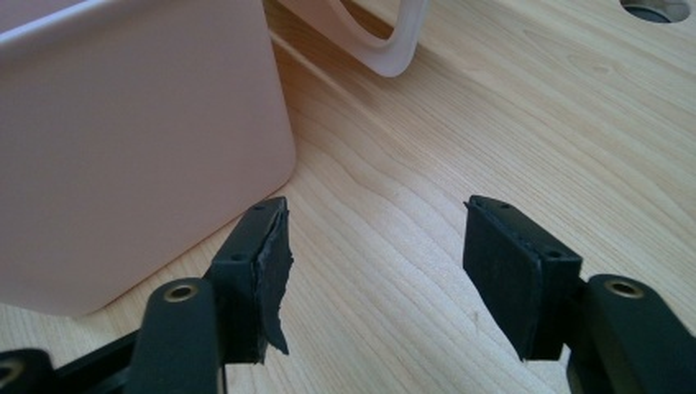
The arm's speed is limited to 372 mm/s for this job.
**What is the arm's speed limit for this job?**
The arm's speed limit is 372 mm/s.

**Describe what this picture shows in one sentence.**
A black two-fingered gripper is open above a light wooden surface, with a pale pink plastic container on the left and part of another pale plastic item near the top.

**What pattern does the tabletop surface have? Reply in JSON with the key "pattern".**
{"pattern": "wood grain"}

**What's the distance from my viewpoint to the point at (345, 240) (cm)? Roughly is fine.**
19 centimetres

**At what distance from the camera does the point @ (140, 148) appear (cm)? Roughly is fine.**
13 centimetres

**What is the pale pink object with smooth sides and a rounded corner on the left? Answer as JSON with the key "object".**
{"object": "plastic container"}

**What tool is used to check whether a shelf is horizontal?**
A spirit level

